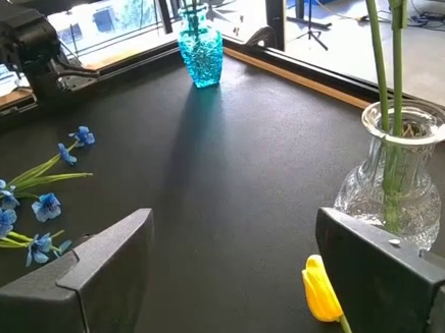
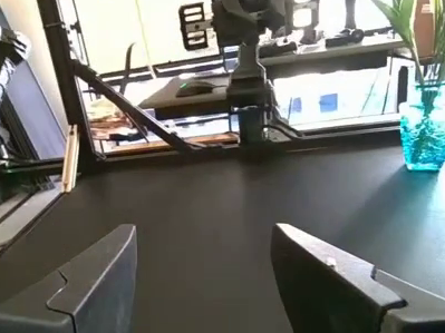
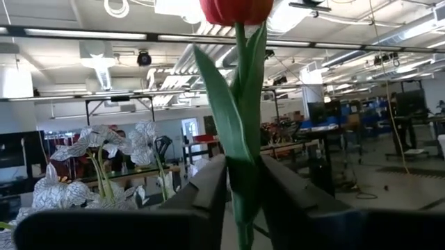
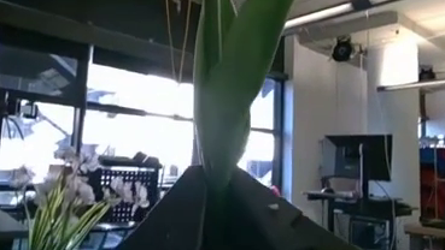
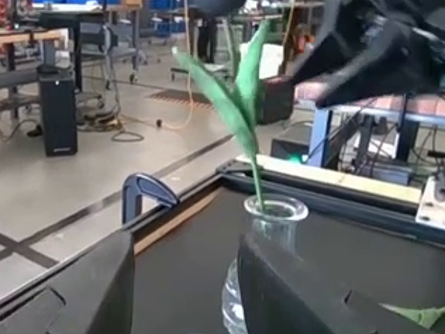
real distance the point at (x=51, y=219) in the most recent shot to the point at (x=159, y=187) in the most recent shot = 196.9 centimetres.
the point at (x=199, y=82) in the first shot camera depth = 58.1 centimetres.
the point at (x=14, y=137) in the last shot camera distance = 366.1 centimetres.
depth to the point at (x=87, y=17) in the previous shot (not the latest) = 357.2 centimetres.
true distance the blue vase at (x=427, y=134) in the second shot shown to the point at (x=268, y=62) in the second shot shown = 55.4 centimetres.
